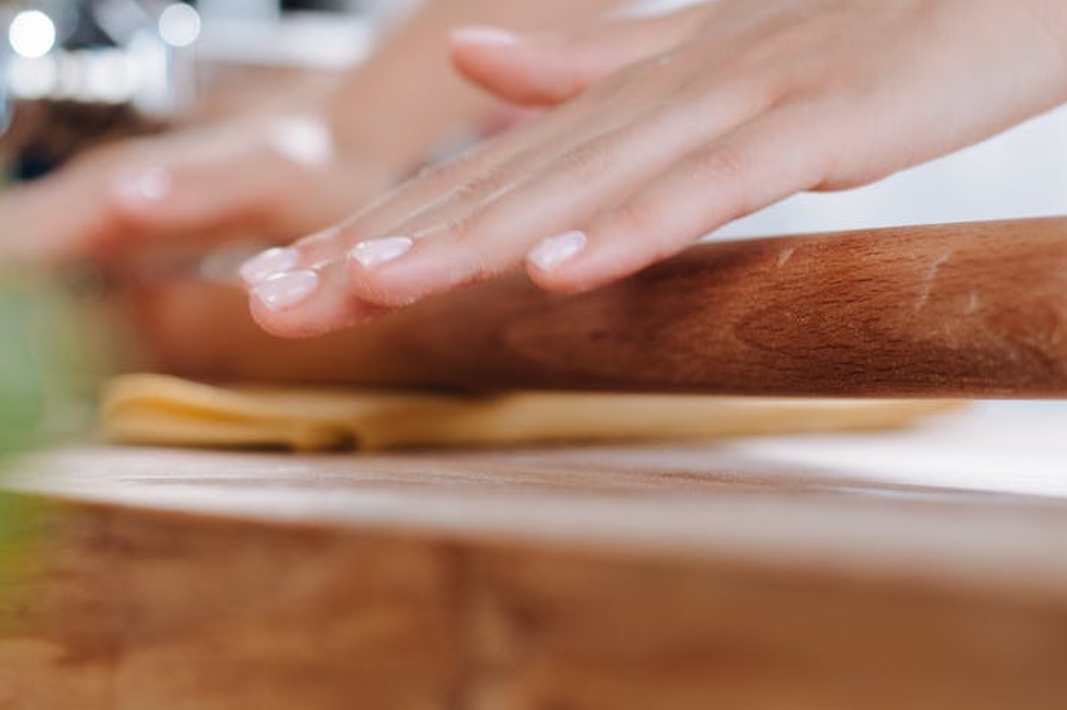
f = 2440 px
1. whether the dough located at (464,418) is farther from the viewer than the wooden rolling pin located at (766,324)
True or false?
true
2. I'm checking: the spot at (133,543) further than 0.87 meters from the camera? True or false?
false
3. Which is nearer to the camera, would you say: the spot at (781,161) or the spot at (813,579)?
It's the spot at (813,579).
4. Tell me how far into the scene the spot at (125,534) sits, measured from the camera. Answer in meters.
0.402 meters or so.
5. Distance, the wooden rolling pin located at (766,324) to the dough located at (464,418), in meters?
My estimate is 0.114 meters.
